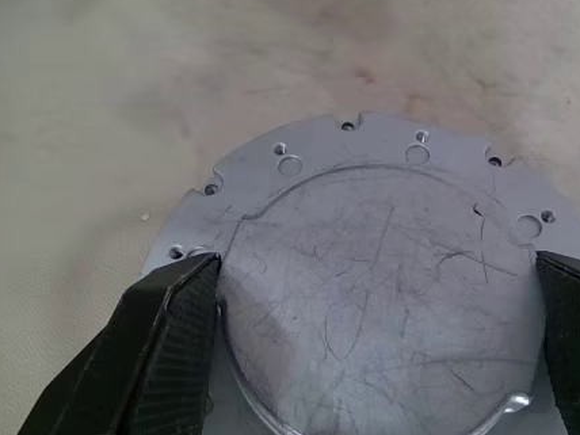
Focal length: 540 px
From where the picture was taken, the lid at column 376, row 324 is about 0.092 m away.
The surface at column 523, row 385 is at a depth of 0.086 m.
From the viewpoint of this photo, the surface at column 289, row 321 is 0.094 m away.
From where the picture was taken, the surface at column 525, row 388 is about 0.086 m away.
The segment joining the surface at column 525, row 388 and the lid at column 376, row 324 has a length of 0.027 m.
For the surface at column 487, row 187 versus the surface at column 170, row 103, closer to the camera is the surface at column 487, row 187.
